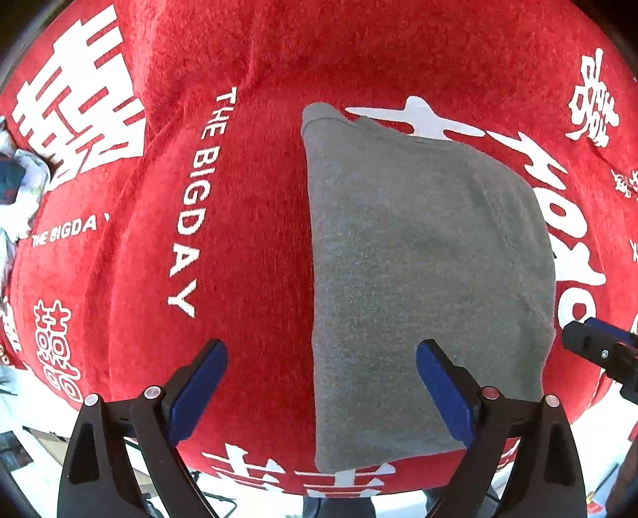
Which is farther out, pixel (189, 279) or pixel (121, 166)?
pixel (121, 166)
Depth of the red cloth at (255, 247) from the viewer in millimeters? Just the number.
235
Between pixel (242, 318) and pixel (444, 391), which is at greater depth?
pixel (242, 318)
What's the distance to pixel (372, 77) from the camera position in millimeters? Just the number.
248
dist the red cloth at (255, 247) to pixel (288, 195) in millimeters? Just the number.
64
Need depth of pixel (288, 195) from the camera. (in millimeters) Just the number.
245
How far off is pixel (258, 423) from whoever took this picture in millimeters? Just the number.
207
